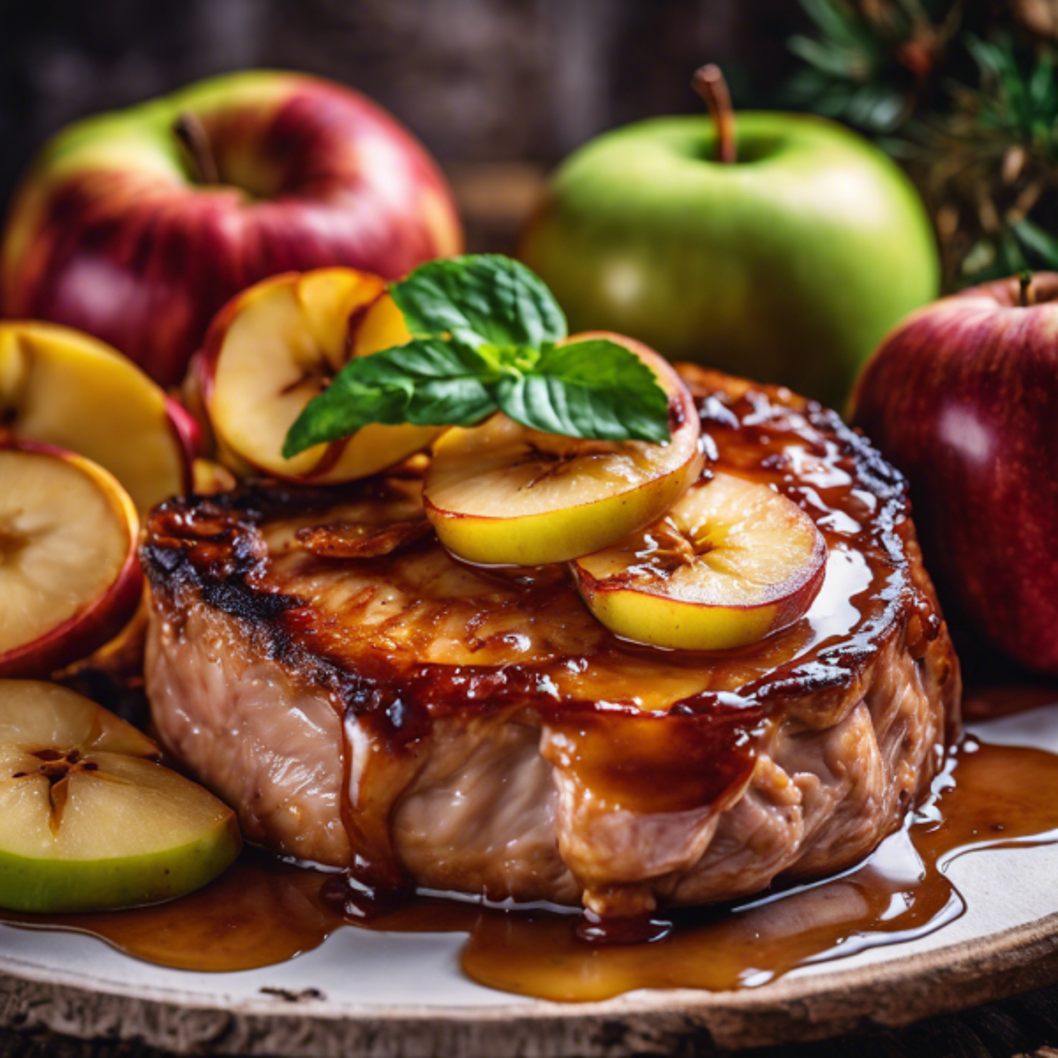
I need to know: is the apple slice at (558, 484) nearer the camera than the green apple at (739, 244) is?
Yes
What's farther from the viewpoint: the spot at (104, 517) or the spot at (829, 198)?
The spot at (829, 198)
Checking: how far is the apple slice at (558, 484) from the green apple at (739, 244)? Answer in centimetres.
~12.9 cm
